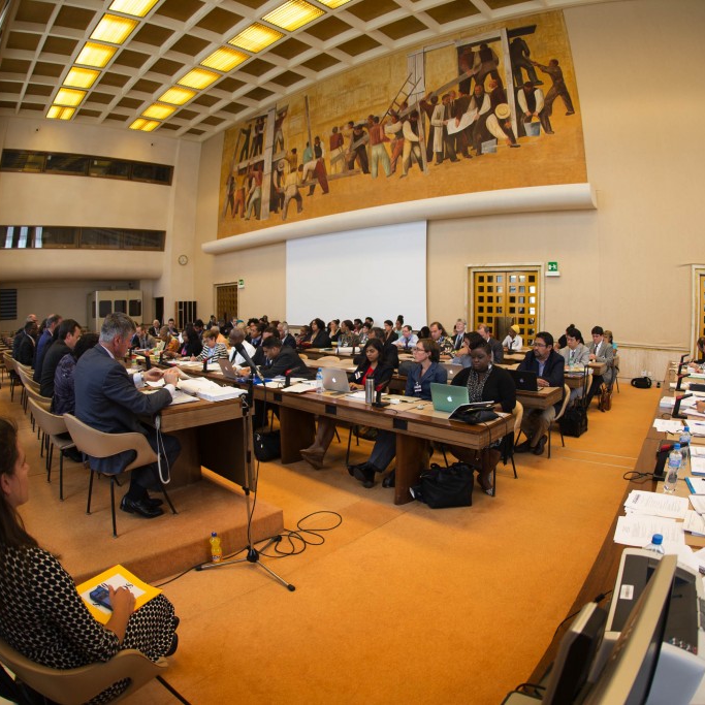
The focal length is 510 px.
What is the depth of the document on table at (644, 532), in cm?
230.3
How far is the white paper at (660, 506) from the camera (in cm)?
258.4
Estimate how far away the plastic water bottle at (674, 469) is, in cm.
291.8
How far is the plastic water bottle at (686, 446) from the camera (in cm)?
359.8
